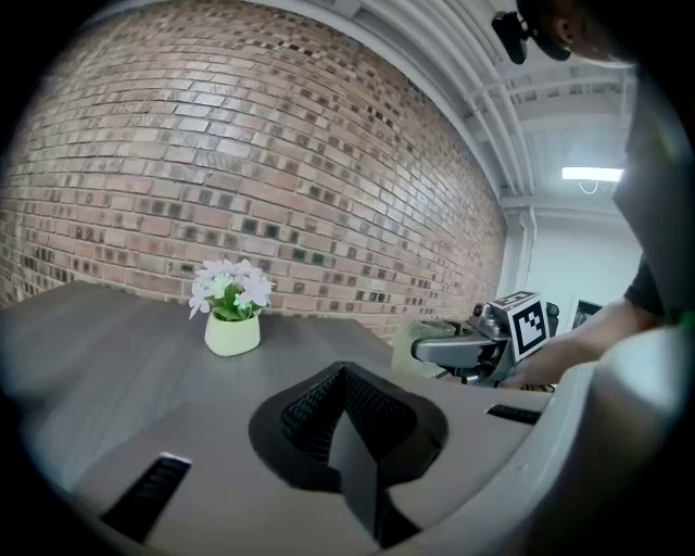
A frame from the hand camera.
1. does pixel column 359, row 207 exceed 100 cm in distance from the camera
No.
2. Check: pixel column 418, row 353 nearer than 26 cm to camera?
Yes.
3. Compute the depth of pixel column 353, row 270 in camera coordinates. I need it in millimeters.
718 mm.
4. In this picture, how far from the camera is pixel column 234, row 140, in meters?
0.389 m.
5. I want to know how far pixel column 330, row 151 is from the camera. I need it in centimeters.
56.0 cm.
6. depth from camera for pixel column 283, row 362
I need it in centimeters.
33.5 cm.
